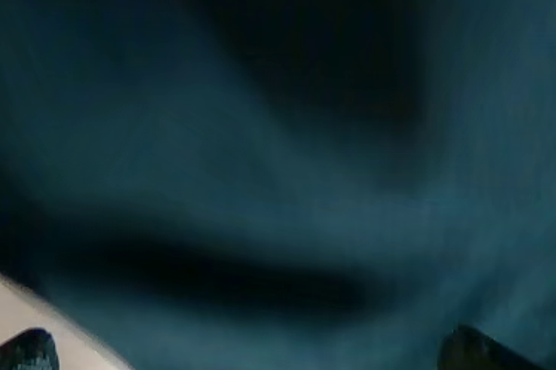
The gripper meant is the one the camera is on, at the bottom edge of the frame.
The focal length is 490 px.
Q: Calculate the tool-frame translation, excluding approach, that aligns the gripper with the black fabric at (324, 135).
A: 1.8 cm right, 3.3 cm up
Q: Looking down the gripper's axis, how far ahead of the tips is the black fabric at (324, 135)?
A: 3.3 cm
